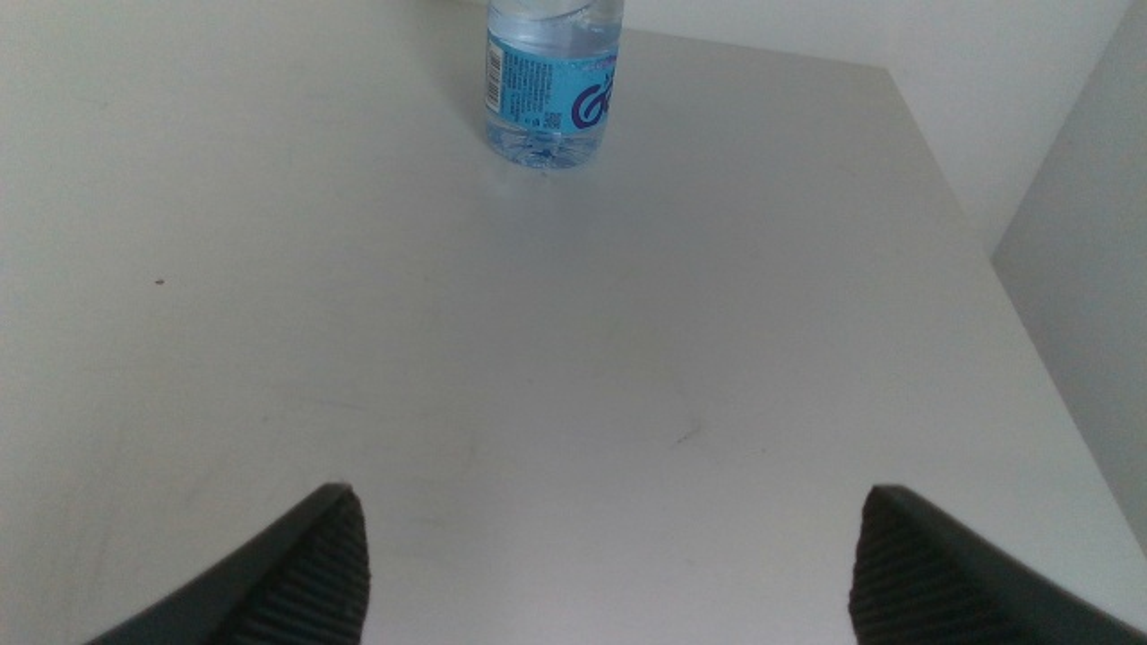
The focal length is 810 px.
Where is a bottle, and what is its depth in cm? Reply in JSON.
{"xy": [551, 45], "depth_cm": 38.2}
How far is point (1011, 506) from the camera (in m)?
0.295
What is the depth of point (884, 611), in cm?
10.8
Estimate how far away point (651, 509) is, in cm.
27.3
